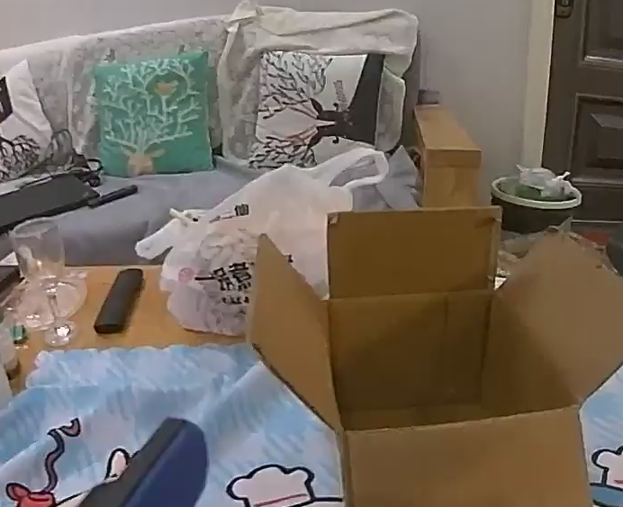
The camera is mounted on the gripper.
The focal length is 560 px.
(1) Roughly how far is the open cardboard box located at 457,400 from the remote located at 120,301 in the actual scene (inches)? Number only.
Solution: 17.0
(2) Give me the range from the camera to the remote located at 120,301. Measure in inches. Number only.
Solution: 26.3
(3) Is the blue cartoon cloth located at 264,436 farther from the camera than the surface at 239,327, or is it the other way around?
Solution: surface at 239,327
